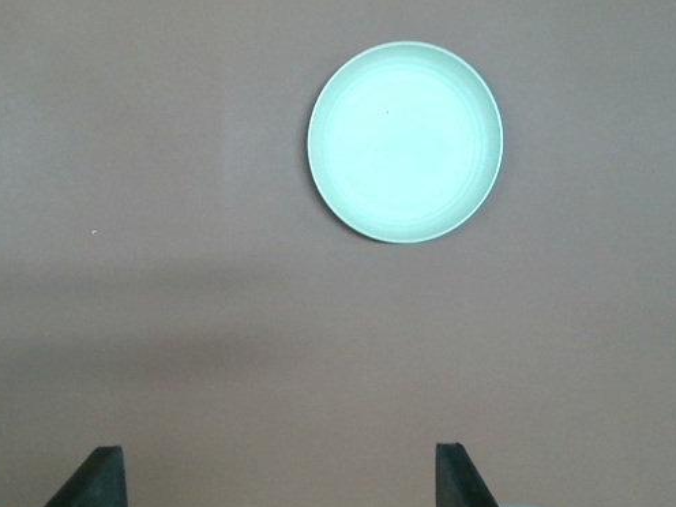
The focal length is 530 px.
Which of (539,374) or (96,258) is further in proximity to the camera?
(539,374)

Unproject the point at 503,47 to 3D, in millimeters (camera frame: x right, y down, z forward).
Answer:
(193, -242, 628)

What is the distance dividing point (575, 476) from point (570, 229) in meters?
0.324

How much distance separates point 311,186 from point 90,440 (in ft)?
1.367

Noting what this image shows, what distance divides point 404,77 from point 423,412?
41.0 cm

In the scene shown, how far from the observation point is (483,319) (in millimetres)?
661

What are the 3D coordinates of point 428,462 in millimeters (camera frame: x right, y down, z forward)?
(116, 268, 675)

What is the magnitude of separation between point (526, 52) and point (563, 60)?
0.150 feet

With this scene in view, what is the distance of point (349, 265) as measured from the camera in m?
0.640

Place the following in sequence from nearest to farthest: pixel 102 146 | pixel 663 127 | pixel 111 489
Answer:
pixel 111 489, pixel 102 146, pixel 663 127

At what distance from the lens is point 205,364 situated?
2.090 ft

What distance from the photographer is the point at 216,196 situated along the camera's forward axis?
618mm

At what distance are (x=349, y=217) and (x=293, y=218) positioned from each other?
67 mm

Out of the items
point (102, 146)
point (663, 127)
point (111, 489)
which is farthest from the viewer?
point (663, 127)

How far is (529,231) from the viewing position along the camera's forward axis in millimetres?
654

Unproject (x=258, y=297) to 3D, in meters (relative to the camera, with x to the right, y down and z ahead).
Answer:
(-0.097, 0.054, 0.634)

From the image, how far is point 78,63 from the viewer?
588 millimetres

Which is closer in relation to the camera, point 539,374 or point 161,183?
point 161,183

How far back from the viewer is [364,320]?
64.8 centimetres

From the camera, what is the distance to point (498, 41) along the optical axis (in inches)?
24.68

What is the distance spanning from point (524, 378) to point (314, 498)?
1.011ft

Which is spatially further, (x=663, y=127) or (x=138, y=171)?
(x=663, y=127)

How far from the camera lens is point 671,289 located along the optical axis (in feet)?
2.224
